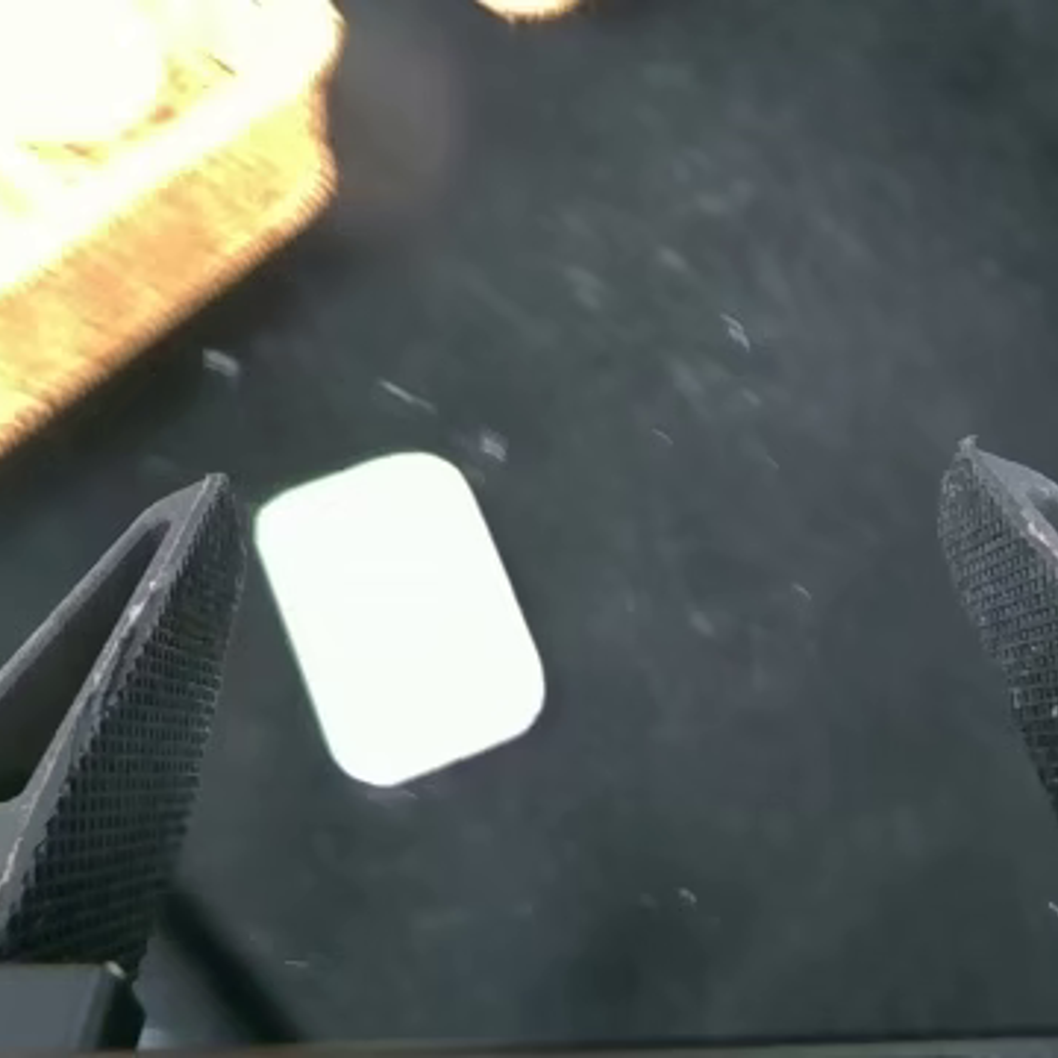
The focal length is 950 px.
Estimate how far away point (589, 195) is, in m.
0.348
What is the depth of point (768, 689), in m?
0.299
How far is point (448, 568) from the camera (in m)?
0.282
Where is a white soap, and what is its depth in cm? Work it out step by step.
Pixel: (404, 621)
Edges: (349, 471), (454, 761)
Apparent span = √((454 - 349)² + (761 - 471)²) = 308 px
Physical span ≈ 9.0 cm
Distance from the camera = focal length · physical span / apparent span = 950 · 9.0 / 308 = 27.8 cm
